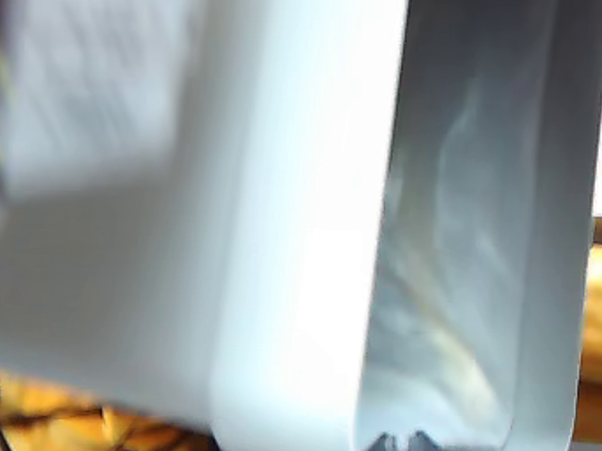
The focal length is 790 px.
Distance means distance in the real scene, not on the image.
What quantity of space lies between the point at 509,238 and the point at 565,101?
0.249ft

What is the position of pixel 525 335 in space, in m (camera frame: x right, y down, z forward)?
(0.114, 0.056, 0.394)

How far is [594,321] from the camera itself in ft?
2.016

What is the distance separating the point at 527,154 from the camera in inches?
16.25

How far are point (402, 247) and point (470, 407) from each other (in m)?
0.089

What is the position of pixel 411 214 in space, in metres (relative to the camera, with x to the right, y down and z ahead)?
(0.057, -0.006, 0.409)

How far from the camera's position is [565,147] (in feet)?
1.331

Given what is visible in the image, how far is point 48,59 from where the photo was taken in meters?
0.121

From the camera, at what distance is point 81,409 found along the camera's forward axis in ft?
3.302

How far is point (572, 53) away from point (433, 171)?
9.1cm

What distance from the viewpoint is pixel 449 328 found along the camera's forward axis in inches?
15.25

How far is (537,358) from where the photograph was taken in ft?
1.274

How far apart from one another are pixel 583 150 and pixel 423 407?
15.9 centimetres

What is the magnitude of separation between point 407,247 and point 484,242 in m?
0.041

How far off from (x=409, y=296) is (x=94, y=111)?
10.98 inches

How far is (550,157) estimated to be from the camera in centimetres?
41.0

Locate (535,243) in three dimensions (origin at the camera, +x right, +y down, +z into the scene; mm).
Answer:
(122, 9, 405)

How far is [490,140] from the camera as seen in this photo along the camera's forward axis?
1.363 feet
